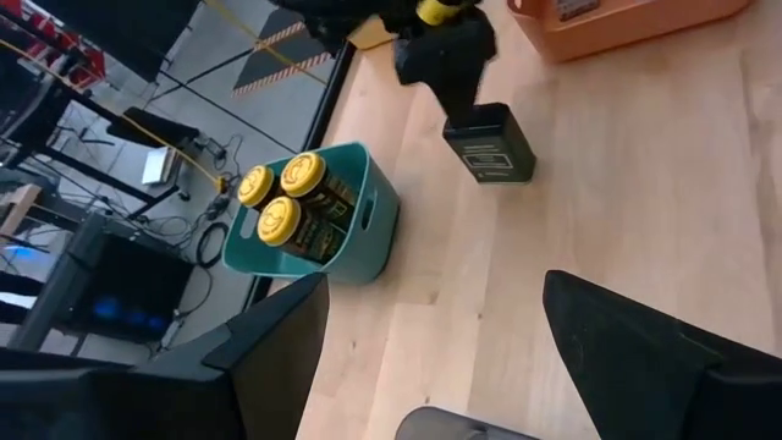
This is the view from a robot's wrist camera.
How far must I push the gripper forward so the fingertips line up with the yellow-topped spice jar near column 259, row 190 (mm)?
323 mm along the approach axis.
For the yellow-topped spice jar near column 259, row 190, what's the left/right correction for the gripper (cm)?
15.9 cm to the left or so.
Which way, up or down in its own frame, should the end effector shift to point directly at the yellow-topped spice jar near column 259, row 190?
Move down.
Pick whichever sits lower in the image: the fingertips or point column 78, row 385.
In the image, point column 78, row 385 appears lower than the fingertips.
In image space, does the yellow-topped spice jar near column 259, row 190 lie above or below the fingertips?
In the picture, the yellow-topped spice jar near column 259, row 190 is above the fingertips.
